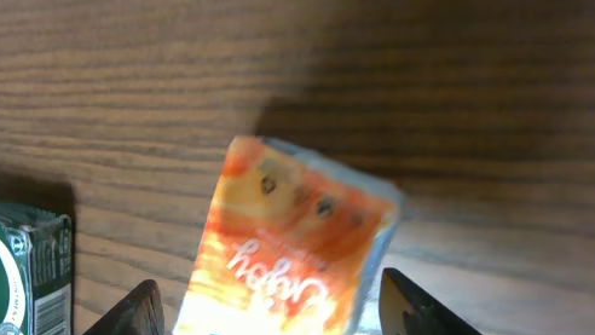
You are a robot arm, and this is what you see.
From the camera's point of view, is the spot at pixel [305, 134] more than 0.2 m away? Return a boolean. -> False
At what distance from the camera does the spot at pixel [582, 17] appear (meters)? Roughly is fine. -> As far as I can tell, the spot at pixel [582, 17] is 0.11 m from the camera.
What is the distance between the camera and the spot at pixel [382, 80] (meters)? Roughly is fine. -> The spot at pixel [382, 80] sits 0.13 m from the camera.
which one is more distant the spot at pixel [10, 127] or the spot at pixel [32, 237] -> Seen from the camera, of the spot at pixel [10, 127] and the spot at pixel [32, 237] the further one is the spot at pixel [10, 127].
